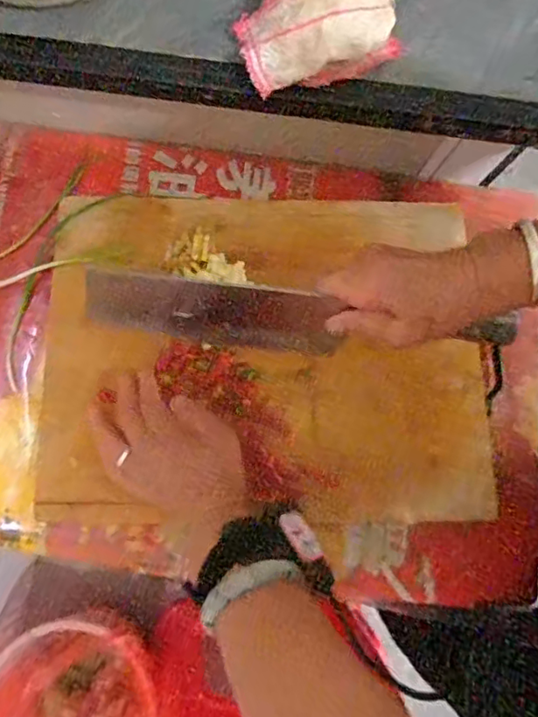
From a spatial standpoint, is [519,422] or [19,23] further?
[519,422]

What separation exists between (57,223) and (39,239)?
0.02m

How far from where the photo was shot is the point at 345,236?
536 mm

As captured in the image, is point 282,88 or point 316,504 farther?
point 316,504

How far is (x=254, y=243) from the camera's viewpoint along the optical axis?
0.53m

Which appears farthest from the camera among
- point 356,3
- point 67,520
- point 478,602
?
point 478,602

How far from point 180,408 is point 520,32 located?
0.43 meters

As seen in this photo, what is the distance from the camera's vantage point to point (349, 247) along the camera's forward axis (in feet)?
1.76

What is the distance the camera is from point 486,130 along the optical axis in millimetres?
454

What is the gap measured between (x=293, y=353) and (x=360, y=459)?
0.362 ft

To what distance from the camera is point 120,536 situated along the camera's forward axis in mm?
480

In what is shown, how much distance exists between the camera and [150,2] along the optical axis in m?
0.41

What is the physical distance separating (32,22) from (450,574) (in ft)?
1.93

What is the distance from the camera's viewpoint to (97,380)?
0.48 metres

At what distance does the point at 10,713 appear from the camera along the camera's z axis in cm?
85.0

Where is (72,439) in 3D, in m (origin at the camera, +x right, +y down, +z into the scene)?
(-0.174, 0.068, 0.473)

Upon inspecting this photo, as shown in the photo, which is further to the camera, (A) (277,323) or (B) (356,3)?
(A) (277,323)

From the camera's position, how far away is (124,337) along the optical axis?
48.1cm

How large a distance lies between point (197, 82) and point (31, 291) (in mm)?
247

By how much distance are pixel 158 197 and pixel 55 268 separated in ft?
0.41

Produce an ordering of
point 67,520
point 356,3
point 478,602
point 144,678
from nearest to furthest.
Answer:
point 356,3 → point 67,520 → point 478,602 → point 144,678

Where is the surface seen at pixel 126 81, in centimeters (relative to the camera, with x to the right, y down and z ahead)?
(-11.9, -23.1, 42.3)

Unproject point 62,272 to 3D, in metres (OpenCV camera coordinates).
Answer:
(-0.198, -0.084, 0.497)
